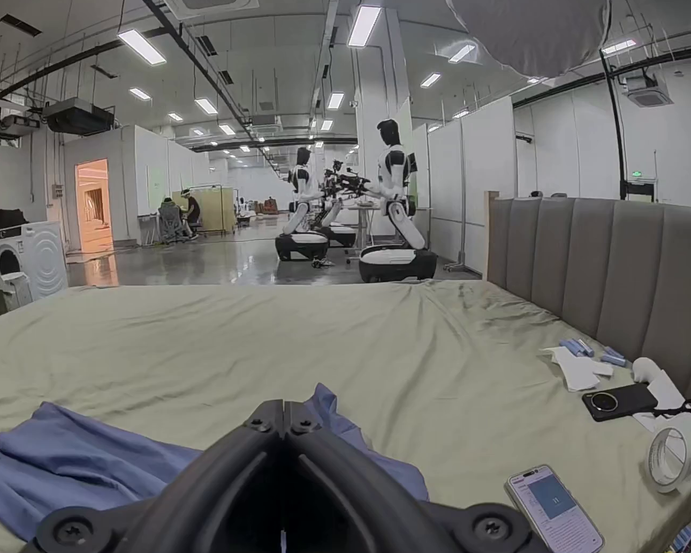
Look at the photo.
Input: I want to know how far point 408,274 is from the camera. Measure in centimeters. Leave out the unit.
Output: 268.2
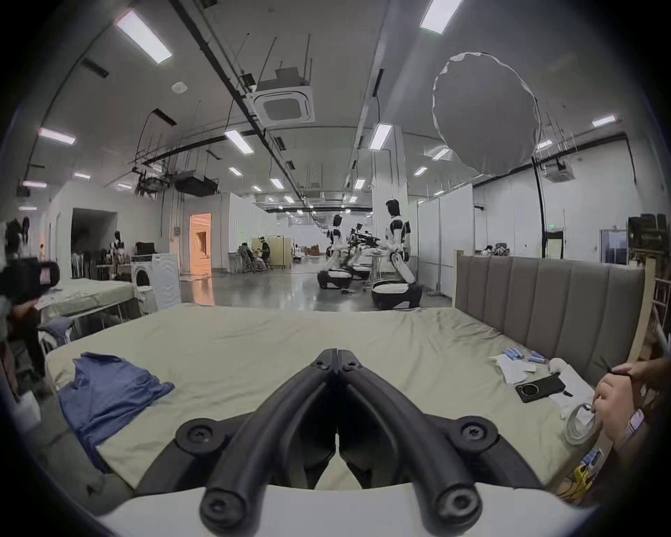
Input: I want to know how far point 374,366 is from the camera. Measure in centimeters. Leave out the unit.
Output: 56.9
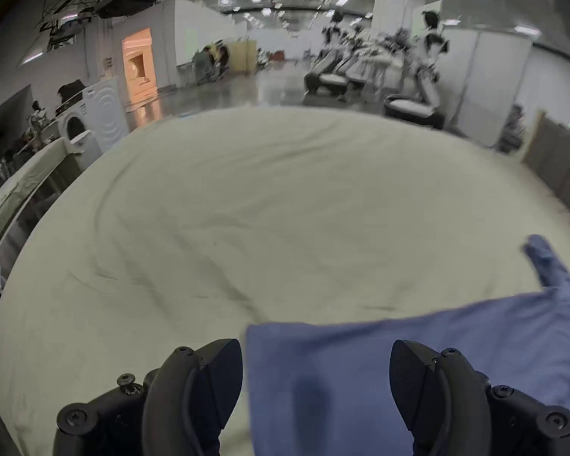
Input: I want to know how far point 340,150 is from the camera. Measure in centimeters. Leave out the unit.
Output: 43.6
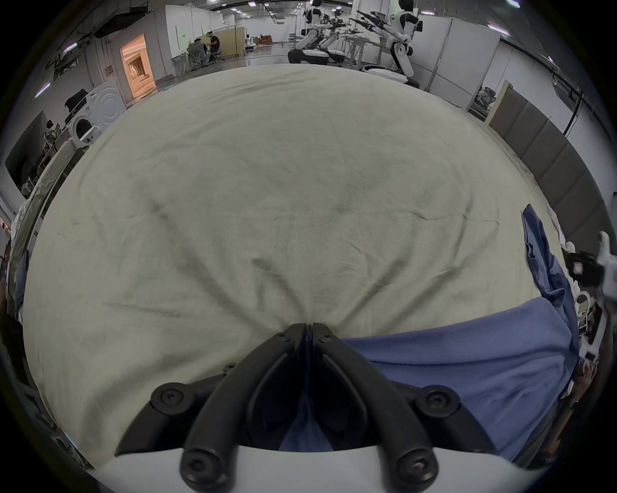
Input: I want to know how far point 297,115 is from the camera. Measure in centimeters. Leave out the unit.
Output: 20.4
